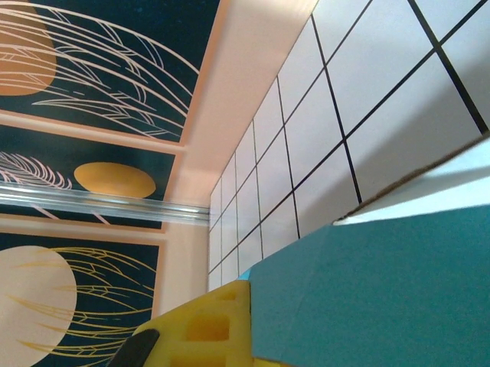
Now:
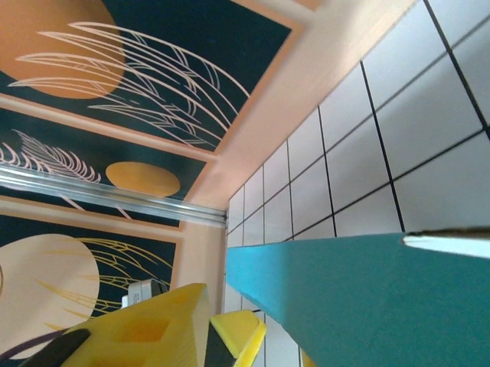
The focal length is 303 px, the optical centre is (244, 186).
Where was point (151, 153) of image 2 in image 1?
[114, 150]
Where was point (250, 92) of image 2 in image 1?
[199, 68]
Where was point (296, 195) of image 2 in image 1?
[262, 177]
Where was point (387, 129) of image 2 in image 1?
[336, 81]
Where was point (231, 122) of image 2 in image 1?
[188, 106]
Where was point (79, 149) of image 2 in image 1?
[39, 153]
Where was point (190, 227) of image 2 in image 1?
[173, 228]
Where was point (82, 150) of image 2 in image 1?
[42, 154]
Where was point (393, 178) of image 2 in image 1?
[346, 135]
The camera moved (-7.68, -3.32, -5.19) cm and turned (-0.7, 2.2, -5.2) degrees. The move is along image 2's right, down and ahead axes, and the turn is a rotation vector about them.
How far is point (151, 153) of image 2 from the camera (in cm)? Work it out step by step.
Same point in image 1: (114, 150)
Lens distortion: small
With the camera's turn undone = (114, 150) rotated by (0.7, -2.2, 5.2) degrees = (104, 133)
Shift in x = 104 - 151 = -47 px
Pixels from centre = 104 - 244 = -140 px
Depth = (focal length * move right - pixels from centre * move ahead) / shift = (303 * (-7.68) - (-140) * (-5.19)) / (-47) = (-2327.04 - 726.6) / (-47) = -3053.64 / (-47) = 65.0 cm
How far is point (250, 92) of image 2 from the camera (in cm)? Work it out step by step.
Same point in image 1: (199, 68)
Lens distortion: small
With the camera's turn undone = (199, 68) rotated by (0.7, -2.2, 5.2) degrees = (198, 59)
Shift in x = 198 - 250 = -52 px
Pixels from centre = 198 - 244 = -46 px
Depth = (focal length * move right - pixels from centre * move ahead) / shift = (303 * (-7.68) - (-46) * (-5.19)) / (-52) = (-2327.04 - 238.74) / (-52) = -2565.78 / (-52) = 49.3 cm
